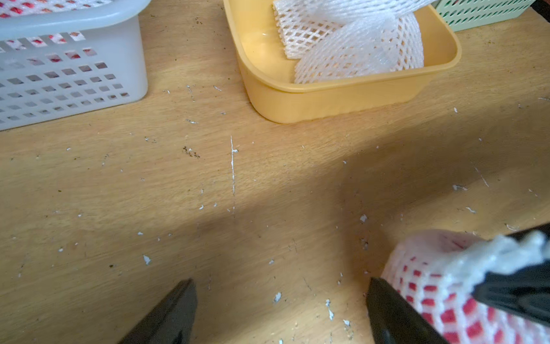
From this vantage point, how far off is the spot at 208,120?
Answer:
23 cm.
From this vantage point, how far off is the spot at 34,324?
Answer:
15 cm.
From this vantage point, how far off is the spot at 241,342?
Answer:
16 cm.
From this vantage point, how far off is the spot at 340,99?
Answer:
22 cm.
